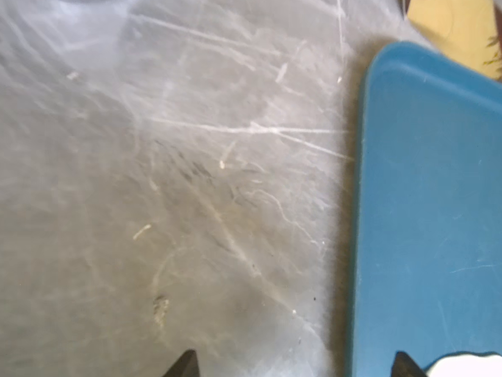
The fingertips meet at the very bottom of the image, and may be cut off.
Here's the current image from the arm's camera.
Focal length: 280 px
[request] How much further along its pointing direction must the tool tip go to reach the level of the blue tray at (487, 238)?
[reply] about 9.2 centimeters
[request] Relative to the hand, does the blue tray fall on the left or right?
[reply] right
